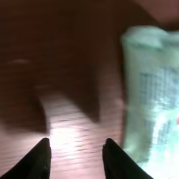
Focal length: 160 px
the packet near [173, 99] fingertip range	5.9 cm.
